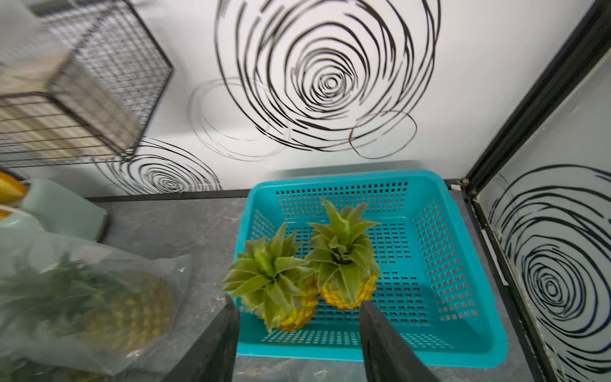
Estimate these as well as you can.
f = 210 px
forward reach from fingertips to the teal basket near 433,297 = 182 mm
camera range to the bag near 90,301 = 276 mm
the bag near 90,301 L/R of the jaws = left
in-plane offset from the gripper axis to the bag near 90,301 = 273 mm left and 156 mm down
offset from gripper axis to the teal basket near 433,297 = 222 mm right and 220 mm down
